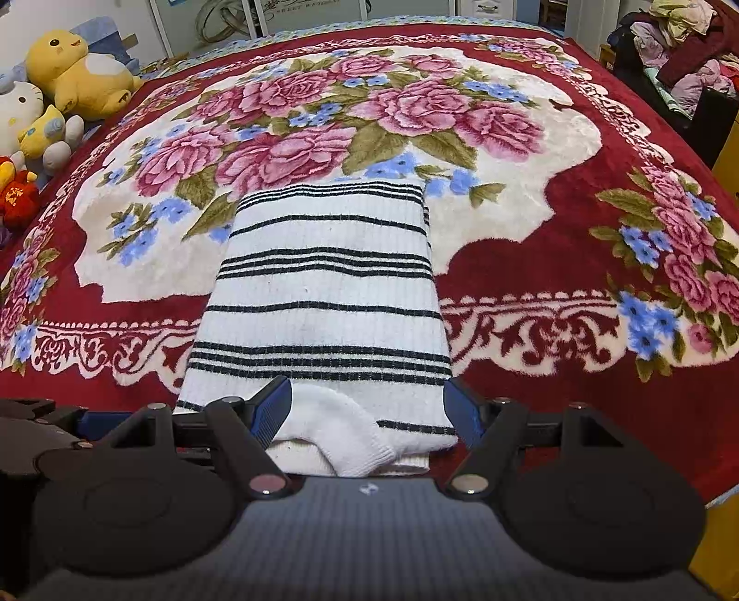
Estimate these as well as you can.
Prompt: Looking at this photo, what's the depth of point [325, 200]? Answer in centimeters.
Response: about 33.7 centimeters

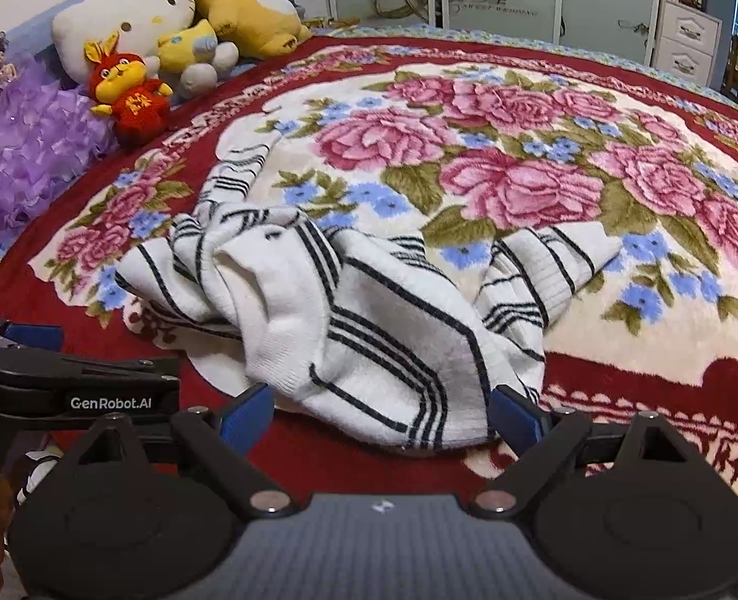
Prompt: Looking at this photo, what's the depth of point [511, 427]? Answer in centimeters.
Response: about 10.9 centimeters

